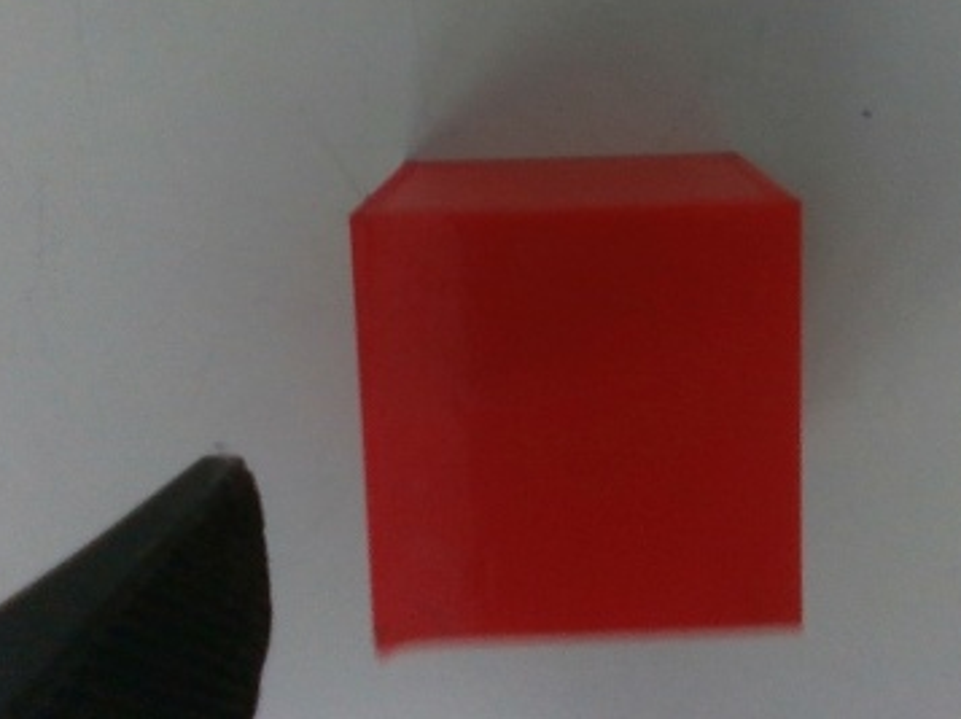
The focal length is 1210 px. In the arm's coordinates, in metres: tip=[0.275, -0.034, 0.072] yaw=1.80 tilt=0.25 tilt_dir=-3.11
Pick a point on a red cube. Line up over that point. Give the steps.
Red cube: pixel (582, 397)
Going straight down, the gripper lands at: (615, 520)
Offset right in the picture ≈ -0.004 m
Offset up in the picture ≈ 0.013 m
Picture right, in the arm's axes = (cos(yaw), sin(yaw)) = (cos(1.80), sin(1.80)) = (-0.227, 0.974)
Picture up, in the arm's axes = (-sin(yaw), cos(yaw)) = (-0.974, -0.227)
Move = offset right * picture right + offset up * picture up = -0.004 * (-0.227, 0.974) + 0.013 * (-0.974, -0.227) = (-0.012, -0.007) m
Goal = tip + move = (0.275, -0.034) + (-0.012, -0.007) = (0.263, -0.041) m
Length of the move = sqrt((-0.012)^2 + (-0.007)^2) = 0.014 m
Lined up before moving (within 0.02 m)? 0.014 < 0.02, so yes
